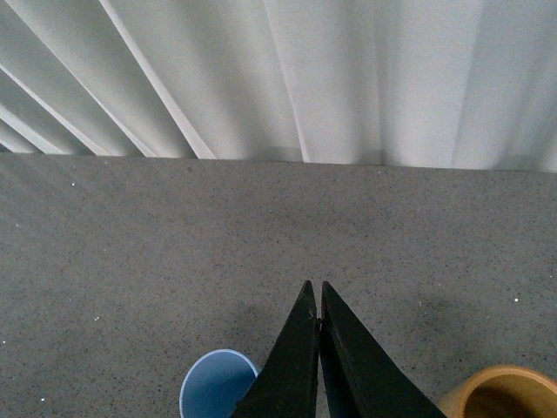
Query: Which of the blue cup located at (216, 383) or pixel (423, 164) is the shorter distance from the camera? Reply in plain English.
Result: Comparing the blue cup located at (216, 383) with pixel (423, 164), the nearer to the camera is the blue cup located at (216, 383).
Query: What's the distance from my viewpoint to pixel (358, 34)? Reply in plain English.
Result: From where the picture was taken, pixel (358, 34) is about 0.385 m away.
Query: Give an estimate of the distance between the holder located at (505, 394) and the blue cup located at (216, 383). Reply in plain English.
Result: As the crow flies, the holder located at (505, 394) to the blue cup located at (216, 383) is 0.265 m.
